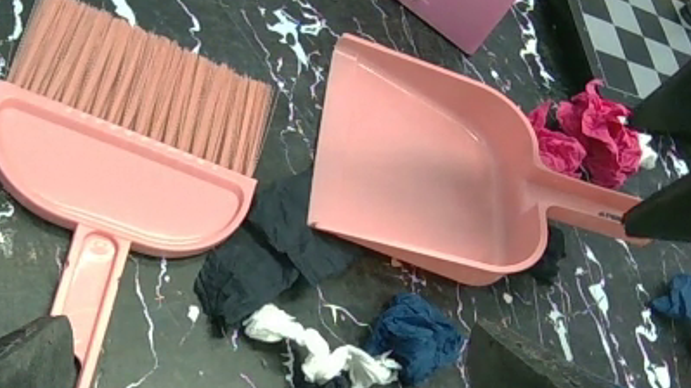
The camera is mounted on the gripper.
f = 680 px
Centering the tool tip on the pink dustpan at (432, 177) calls for a sideways translation of 90 mm right.
Along where the gripper points, the separation between its tips and the pink dustpan at (432, 177) is 202 mm.
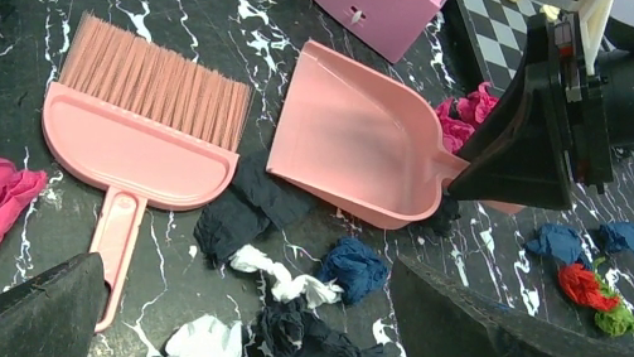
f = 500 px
Centering the tool tip on the pink dustpan at (358, 136) calls for a sideways translation of 85 mm right.
Along where the gripper points, the separation between its tips and the pink dustpan at (358, 136) is 213 mm.
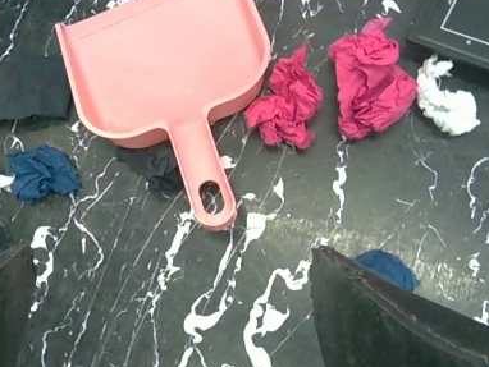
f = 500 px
Along where the gripper points, the separation between its tips and the dustpan is 233 mm.
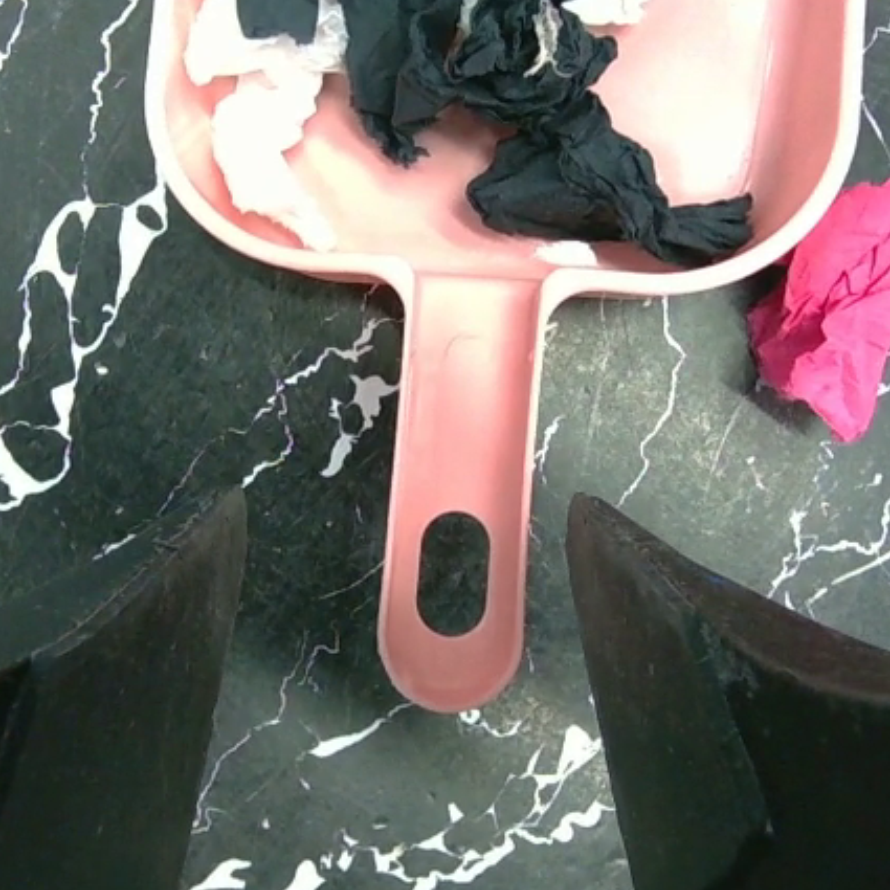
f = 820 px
Along where the gripper points, the separation between its tips and the pink dustpan is 89 mm.
